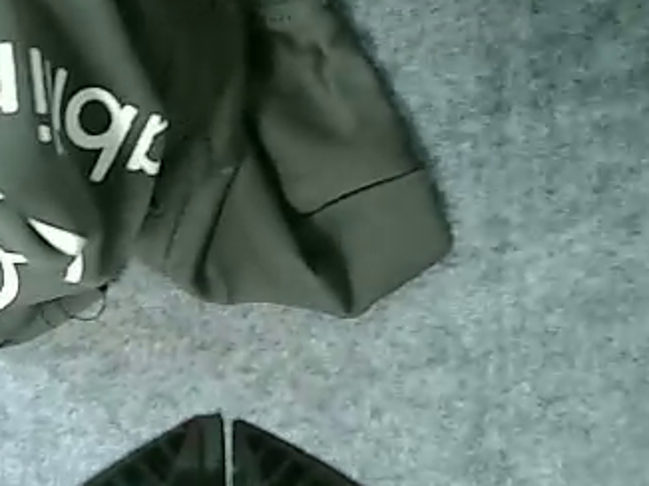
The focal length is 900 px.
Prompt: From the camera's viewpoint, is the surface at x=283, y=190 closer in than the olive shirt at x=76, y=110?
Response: No

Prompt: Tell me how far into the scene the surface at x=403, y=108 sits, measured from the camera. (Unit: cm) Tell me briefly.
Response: In camera coordinates, the surface at x=403, y=108 has a depth of 23.8 cm.

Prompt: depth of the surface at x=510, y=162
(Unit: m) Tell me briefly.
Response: The camera is separated from the surface at x=510, y=162 by 0.237 m.

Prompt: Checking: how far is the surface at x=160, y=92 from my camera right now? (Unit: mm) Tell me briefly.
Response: From where the picture was taken, the surface at x=160, y=92 is about 186 mm away.

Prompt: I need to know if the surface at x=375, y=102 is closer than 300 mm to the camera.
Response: Yes

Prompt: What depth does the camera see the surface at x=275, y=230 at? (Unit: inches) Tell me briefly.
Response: Along the camera's viewing axis, the surface at x=275, y=230 is 9.0 in out.

